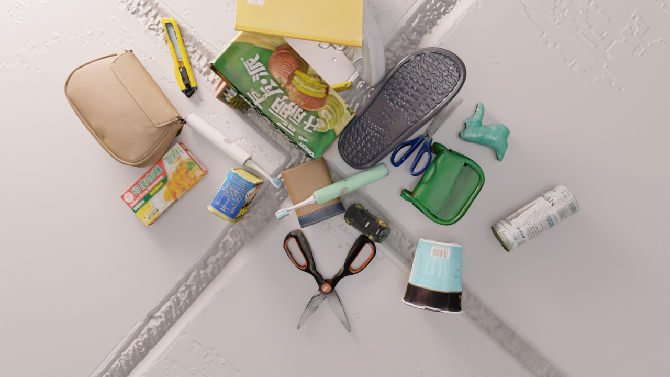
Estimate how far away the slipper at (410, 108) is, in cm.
86.1
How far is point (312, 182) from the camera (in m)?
0.886
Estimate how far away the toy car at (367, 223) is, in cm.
89.8
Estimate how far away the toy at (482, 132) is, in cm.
87.4
